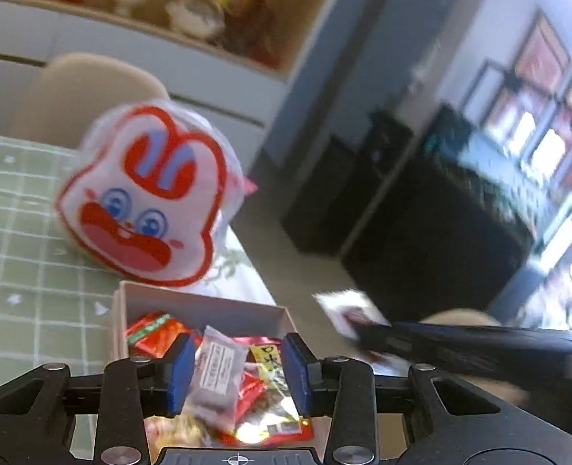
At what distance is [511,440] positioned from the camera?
0.060 metres

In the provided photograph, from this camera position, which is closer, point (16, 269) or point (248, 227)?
point (16, 269)

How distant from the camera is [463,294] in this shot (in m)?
1.895

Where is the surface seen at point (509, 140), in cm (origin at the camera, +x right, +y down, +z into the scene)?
(163.9, -66.5, 246.6)

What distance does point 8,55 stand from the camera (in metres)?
0.948

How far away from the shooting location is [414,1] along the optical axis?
8.286ft

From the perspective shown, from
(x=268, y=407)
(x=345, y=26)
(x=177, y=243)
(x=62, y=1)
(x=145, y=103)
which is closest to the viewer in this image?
(x=268, y=407)

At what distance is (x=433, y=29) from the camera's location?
7.378 feet

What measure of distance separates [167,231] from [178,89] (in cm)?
102.3

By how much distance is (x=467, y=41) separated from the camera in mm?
1981

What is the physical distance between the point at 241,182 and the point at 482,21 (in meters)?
2.317

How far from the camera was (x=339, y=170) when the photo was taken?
2.331m

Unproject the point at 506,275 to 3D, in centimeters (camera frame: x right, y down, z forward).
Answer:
(109.0, 19.7, 170.8)

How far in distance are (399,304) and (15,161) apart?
2.103 metres

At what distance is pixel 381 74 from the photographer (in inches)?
108.80

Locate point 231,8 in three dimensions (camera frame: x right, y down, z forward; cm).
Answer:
(-19.1, -89.6, 137.4)

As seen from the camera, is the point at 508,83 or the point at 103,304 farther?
the point at 508,83

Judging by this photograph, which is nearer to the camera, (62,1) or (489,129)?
(62,1)

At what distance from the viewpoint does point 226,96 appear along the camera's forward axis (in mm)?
1378

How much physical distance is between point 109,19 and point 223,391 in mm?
1225

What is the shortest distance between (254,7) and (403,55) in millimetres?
1576

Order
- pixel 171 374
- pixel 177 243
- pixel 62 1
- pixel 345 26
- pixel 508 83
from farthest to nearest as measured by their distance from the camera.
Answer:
pixel 345 26 > pixel 508 83 > pixel 62 1 > pixel 177 243 > pixel 171 374

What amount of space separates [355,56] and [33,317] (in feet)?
10.381
